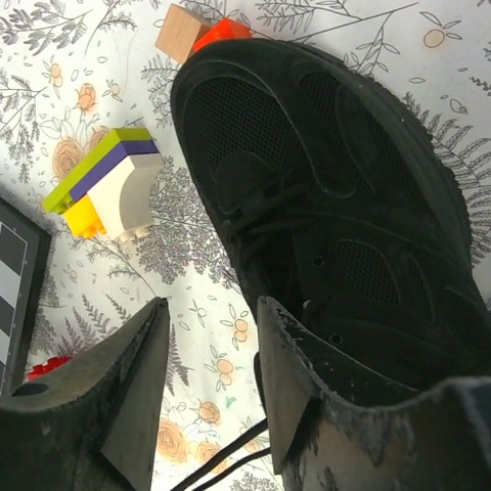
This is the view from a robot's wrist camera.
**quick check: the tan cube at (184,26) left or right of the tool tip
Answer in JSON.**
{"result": "left"}

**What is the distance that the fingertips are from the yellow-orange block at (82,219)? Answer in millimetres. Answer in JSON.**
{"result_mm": 193}

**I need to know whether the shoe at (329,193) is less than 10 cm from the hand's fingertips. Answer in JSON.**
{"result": true}

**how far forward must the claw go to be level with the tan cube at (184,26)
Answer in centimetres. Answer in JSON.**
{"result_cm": 17.2}

